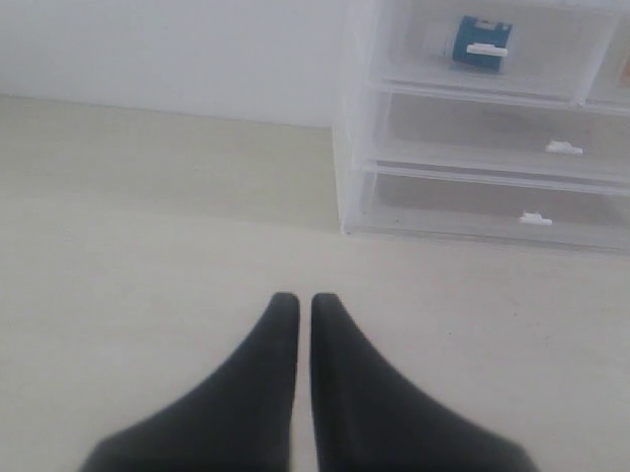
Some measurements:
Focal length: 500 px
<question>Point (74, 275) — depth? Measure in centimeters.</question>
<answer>38.8 centimeters</answer>
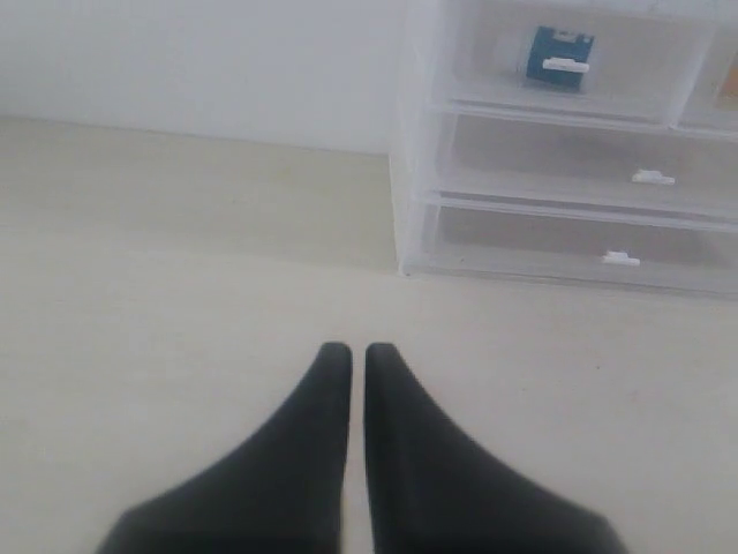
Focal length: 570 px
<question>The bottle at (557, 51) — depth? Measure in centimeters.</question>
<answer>39.6 centimeters</answer>
